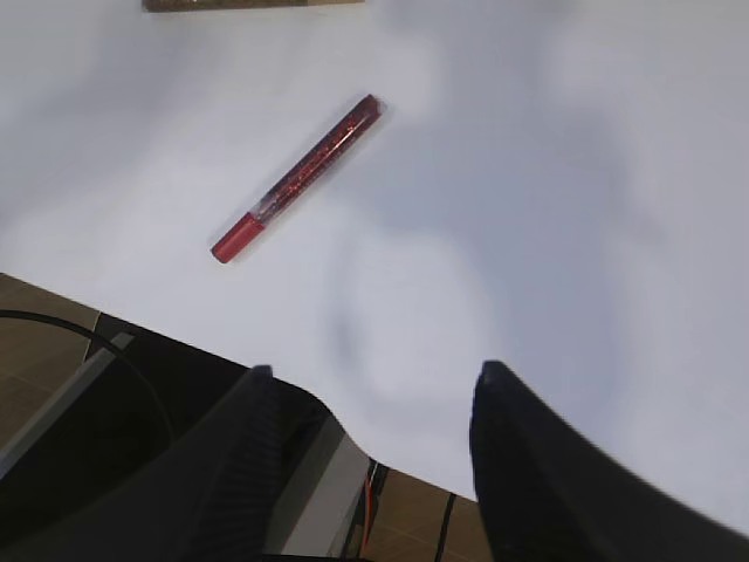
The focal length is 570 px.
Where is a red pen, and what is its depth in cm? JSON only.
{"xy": [365, 114], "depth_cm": 32.7}
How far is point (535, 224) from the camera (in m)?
0.332
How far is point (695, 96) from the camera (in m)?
0.323
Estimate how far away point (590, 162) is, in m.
0.329
